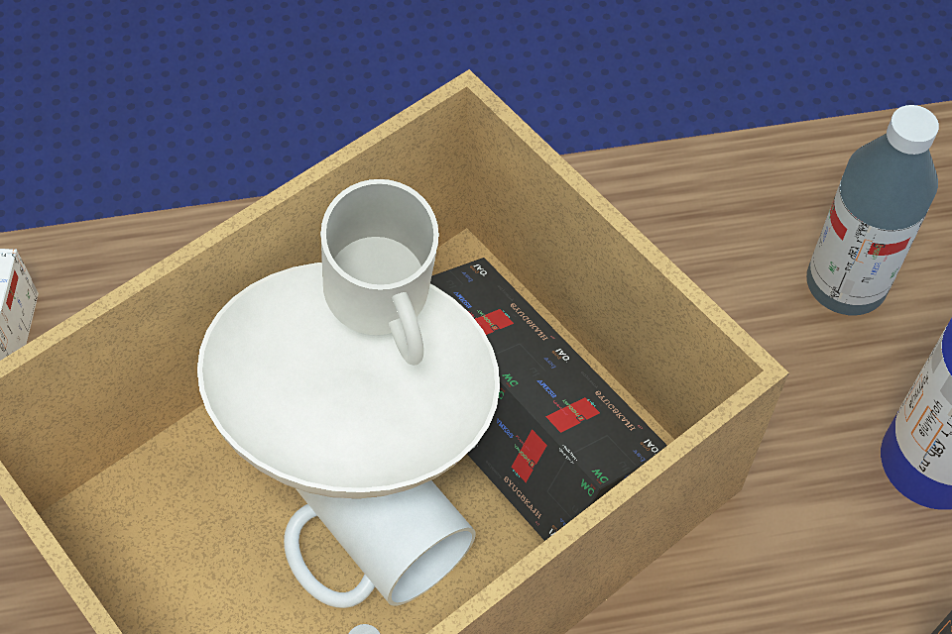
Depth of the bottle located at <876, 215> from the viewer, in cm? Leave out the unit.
94.7
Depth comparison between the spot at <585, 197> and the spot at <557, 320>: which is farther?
spot at <557, 320>
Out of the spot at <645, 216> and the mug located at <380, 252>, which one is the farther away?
spot at <645, 216>
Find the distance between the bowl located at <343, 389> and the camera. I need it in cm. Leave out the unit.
92.2
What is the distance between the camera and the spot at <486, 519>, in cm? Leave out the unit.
96.5
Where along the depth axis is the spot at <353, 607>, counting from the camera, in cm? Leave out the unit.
93.3
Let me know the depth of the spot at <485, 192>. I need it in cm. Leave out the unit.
102.1
